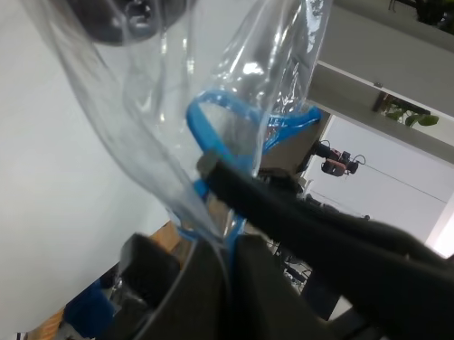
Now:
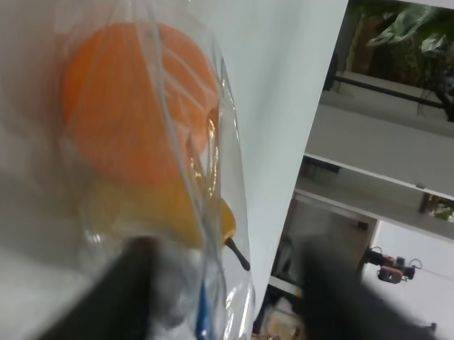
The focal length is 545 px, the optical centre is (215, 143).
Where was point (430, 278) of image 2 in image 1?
[370, 173]
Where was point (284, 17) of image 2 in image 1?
out of view
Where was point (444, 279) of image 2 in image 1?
[384, 176]
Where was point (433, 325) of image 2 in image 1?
[366, 217]
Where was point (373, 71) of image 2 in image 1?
out of view
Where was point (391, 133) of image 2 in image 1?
[358, 27]
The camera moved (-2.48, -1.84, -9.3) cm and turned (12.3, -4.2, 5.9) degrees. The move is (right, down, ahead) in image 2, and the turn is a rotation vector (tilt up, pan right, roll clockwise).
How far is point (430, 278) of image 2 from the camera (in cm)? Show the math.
In image 1: (370, 173)
Lens distortion: small
Without the rotation = (370, 173) rotated by (-12.3, 4.2, -5.9) degrees = (429, 276)
Parallax in y = 276 - 278 = -2 px, too small to triangulate
Depth by eye ≈ 439.9 cm
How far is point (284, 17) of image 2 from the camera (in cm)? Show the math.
In image 1: out of view, so can't triangulate
Depth by eye ≈ 59.4 cm
